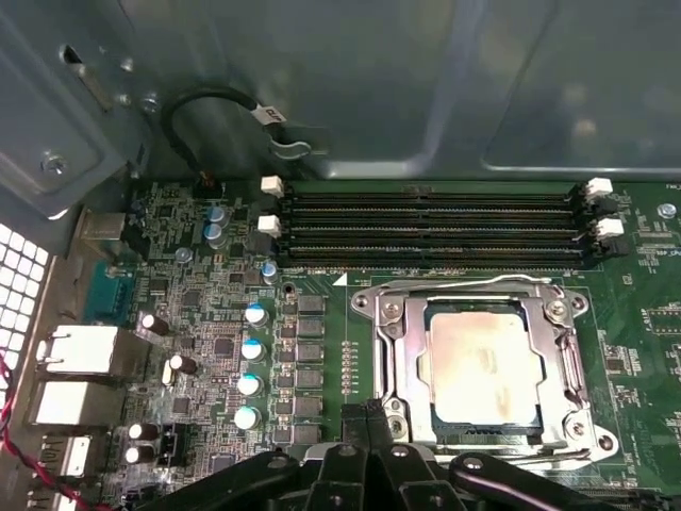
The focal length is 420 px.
How far away from the viewer does the cpu cover @ (398, 350) sit (cm)? No need to be exact. Answer in a sentence.

Along the camera's viewing axis, the cpu cover @ (398, 350) is 17 centimeters out.

How far away from the viewer does the green motherboard @ (212, 318) sit (cm)? No need to be exact. Answer in a sentence.

Along the camera's viewing axis, the green motherboard @ (212, 318) is 18 centimeters out.

How far away from the viewer does the spot at pixel (248, 212) sit (cm)? No need to be exact. Answer in a sentence.

Along the camera's viewing axis, the spot at pixel (248, 212) is 20 centimeters out.

How far away from the viewer does the spot at pixel (468, 314) sit (cm)? No need to be exact. Answer in a sentence.

Along the camera's viewing axis, the spot at pixel (468, 314) is 17 centimeters out.

How far away from the viewer does the spot at pixel (602, 292) sit (cm)? No need to be exact. Answer in a sentence.

Along the camera's viewing axis, the spot at pixel (602, 292) is 18 centimeters out.

How far away from the viewer does the spot at pixel (392, 56) sit (cm)? No need to be exact. Answer in a sentence.

Along the camera's viewing axis, the spot at pixel (392, 56) is 15 centimeters out.

How distant is the cpu cover @ (398, 350) from the green motherboard @ (212, 318) (cm)? No need to be exact. Answer in a sentence.

The estimated distance from the cpu cover @ (398, 350) to the green motherboard @ (212, 318) is 8 centimeters.

What distance is the spot at pixel (471, 192) from the camera at (cm)? No need to be exact. Answer in a sentence.

Measured from the camera, the spot at pixel (471, 192) is 20 centimeters away.

